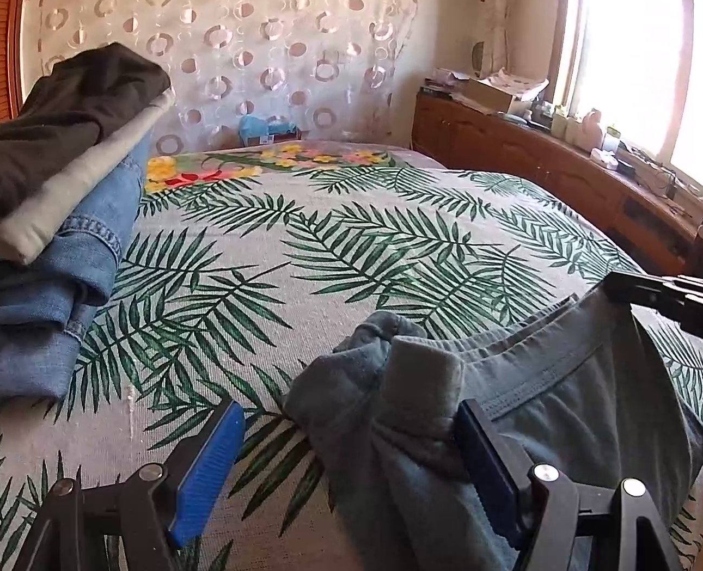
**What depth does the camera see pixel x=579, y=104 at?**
approx. 137.6 cm

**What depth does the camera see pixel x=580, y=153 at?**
approx. 111.9 cm

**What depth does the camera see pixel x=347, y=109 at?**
approx. 184.0 cm

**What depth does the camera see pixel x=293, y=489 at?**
approx. 10.8 cm

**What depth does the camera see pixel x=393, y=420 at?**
approx. 10.0 cm

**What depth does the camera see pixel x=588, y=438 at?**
approx. 11.4 cm

